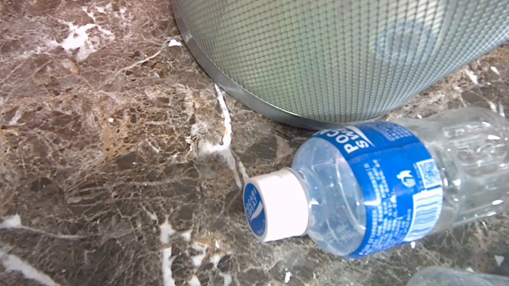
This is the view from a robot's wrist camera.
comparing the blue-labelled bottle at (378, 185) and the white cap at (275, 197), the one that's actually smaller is the white cap.
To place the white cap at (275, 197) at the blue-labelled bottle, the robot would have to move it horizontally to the right in the image.
